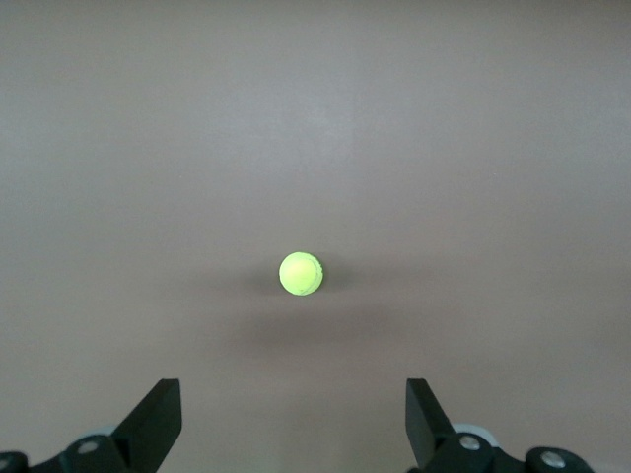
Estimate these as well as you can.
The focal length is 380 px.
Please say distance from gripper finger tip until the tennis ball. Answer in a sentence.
The distance separating the tennis ball from the fingertips is 0.403 m.
